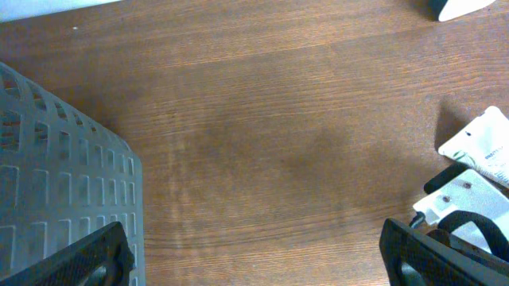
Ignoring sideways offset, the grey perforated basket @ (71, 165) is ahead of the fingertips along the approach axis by 12 cm.
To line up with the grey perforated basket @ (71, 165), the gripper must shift left.
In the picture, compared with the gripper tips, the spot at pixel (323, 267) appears lower.
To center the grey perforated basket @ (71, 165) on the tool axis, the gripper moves 16 cm left and 4 cm down.
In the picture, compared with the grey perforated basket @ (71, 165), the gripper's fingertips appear lower.
